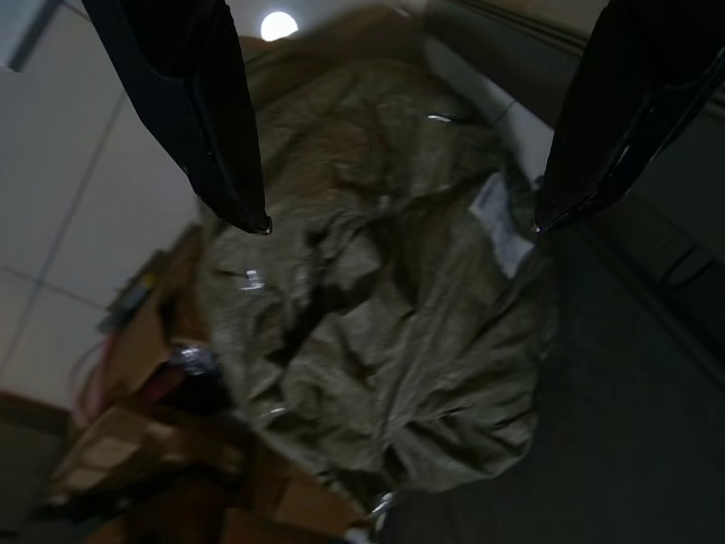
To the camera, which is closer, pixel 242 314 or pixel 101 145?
pixel 242 314

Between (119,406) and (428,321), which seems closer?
(428,321)

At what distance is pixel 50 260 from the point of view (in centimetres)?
91.0

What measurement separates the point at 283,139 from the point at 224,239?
14.0cm

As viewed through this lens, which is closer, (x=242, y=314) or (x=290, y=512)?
(x=242, y=314)

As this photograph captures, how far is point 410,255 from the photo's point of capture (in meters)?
0.50

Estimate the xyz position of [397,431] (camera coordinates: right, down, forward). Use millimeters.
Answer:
(45, 184, 574)

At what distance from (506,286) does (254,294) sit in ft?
1.01

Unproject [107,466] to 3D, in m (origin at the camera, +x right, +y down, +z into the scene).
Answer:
(-0.447, 0.316, 0.790)

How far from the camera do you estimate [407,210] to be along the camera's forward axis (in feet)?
1.73

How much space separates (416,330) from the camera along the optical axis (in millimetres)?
500

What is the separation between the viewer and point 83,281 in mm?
947

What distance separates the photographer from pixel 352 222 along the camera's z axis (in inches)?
18.64

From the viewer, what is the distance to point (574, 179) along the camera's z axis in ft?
0.31

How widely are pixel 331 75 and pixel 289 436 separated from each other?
442mm

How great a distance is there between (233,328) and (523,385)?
365mm

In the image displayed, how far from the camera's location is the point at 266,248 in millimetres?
461
